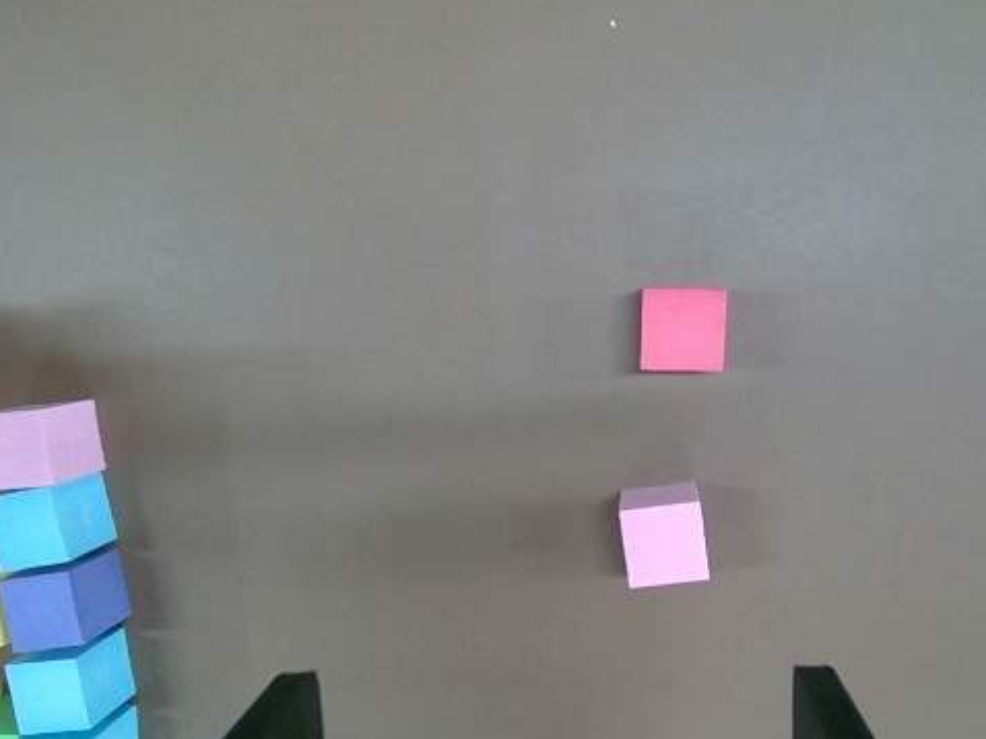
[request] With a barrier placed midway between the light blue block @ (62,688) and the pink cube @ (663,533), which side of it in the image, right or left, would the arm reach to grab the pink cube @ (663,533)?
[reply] right
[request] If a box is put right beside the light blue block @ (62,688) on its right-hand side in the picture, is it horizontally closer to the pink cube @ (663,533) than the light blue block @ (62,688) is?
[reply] yes
